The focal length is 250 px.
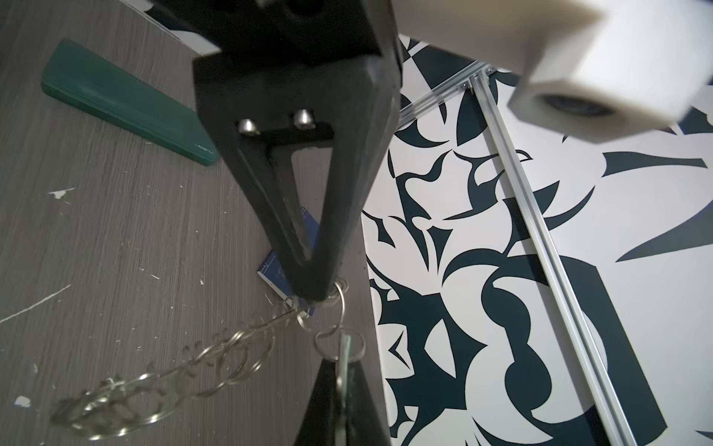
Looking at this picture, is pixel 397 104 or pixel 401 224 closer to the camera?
pixel 397 104

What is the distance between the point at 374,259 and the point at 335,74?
0.703 m

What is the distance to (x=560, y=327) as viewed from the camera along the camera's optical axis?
0.464 meters

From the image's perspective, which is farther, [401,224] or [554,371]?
[401,224]

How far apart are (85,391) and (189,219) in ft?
0.689

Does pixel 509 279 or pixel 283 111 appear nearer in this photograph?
pixel 283 111

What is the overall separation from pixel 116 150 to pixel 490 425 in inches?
30.79

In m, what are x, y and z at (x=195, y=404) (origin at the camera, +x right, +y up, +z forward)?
(-0.184, -0.213, 0.318)

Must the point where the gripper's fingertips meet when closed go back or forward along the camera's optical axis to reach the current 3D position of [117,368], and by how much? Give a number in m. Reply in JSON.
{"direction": "forward", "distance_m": 0.179}

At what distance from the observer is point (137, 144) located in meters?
0.353

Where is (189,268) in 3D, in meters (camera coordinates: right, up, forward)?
(-0.216, -0.056, 0.358)

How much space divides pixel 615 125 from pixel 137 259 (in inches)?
16.44

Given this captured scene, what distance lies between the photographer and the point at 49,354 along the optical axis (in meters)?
0.240

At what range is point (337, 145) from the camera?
0.078 meters

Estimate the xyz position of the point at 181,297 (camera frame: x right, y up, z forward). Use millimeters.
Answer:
(-216, -90, 340)

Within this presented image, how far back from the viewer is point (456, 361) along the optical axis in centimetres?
56.3

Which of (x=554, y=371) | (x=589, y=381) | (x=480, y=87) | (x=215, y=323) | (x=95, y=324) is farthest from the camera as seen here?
(x=480, y=87)

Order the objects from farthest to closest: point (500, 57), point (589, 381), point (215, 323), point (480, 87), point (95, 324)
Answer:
point (480, 87), point (589, 381), point (215, 323), point (95, 324), point (500, 57)

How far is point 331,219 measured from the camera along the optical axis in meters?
0.089

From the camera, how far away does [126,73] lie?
0.345 metres

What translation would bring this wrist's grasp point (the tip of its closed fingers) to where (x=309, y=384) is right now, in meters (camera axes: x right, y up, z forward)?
(-0.055, -0.221, 0.362)

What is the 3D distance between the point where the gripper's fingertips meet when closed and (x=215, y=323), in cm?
33.5

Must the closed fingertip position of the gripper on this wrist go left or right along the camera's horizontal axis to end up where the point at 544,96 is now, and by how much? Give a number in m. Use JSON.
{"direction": "right", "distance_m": 0.057}

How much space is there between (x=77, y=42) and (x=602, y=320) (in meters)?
0.896

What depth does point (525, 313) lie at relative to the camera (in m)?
0.503

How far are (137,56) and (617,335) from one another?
884 mm

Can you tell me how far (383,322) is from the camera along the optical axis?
691mm
